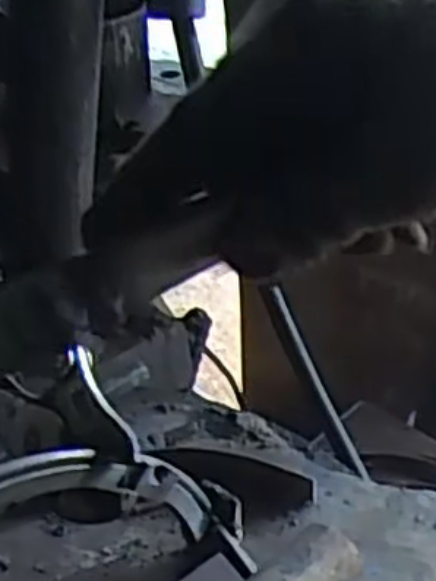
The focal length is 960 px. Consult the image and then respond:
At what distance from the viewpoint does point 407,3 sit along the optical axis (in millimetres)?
267

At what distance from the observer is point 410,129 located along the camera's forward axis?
0.28 m

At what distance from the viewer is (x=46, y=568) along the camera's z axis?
0.46 m

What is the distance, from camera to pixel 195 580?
0.32 metres

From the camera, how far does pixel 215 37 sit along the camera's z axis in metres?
1.33

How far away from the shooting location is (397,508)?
47.4 cm

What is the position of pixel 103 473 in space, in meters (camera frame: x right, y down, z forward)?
(-0.046, 0.072, 0.376)

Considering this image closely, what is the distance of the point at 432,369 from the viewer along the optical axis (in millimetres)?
1244

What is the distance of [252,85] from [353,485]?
0.884 feet

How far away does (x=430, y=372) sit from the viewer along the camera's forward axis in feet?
4.09

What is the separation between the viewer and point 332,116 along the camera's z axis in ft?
0.91

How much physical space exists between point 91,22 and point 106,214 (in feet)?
0.95

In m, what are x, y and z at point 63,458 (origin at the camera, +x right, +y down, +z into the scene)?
(-0.058, 0.063, 0.359)

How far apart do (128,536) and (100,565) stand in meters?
0.02

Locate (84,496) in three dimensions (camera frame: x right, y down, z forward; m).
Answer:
(-0.053, 0.082, 0.375)
